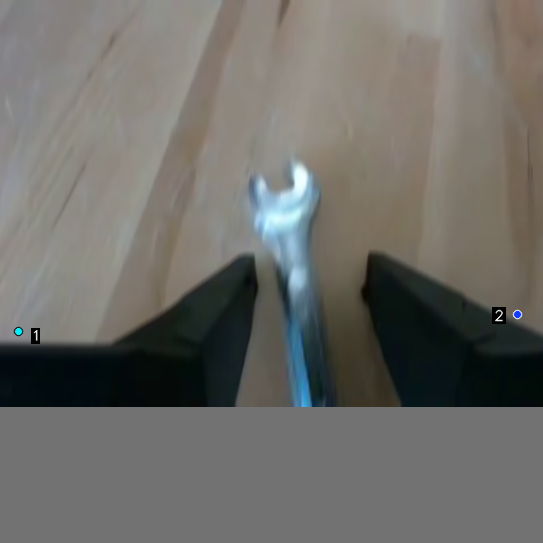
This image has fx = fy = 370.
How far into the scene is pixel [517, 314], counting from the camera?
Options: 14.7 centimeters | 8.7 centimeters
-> 8.7 centimeters
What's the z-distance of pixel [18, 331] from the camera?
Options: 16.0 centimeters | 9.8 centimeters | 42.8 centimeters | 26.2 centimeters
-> 9.8 centimeters
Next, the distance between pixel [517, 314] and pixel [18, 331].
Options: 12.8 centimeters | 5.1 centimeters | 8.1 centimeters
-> 12.8 centimeters
